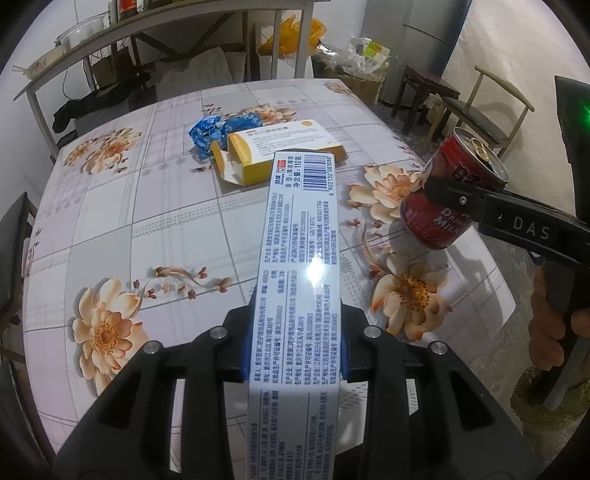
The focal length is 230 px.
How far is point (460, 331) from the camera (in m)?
0.15
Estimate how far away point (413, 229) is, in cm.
17.9
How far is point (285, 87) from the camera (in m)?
0.41
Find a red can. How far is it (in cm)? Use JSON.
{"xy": [464, 159], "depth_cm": 11.2}
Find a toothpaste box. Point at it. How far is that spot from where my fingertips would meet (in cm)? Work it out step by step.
Where the fingertips would meet: at (295, 294), depth ≈ 13.1 cm
Toothpaste box: at (295, 332), depth ≈ 7.7 cm
Ahead = object depth - fingertip depth = 7.7 - 13.1 = -5.4 cm
Right of the fingertips ≈ 0.0 cm
Down from the fingertips ≈ 0.1 cm
Total distance = √(ahead² + right² + down²) = √((-5.4)² + 0.0² + 0.1²) = 5.4 cm
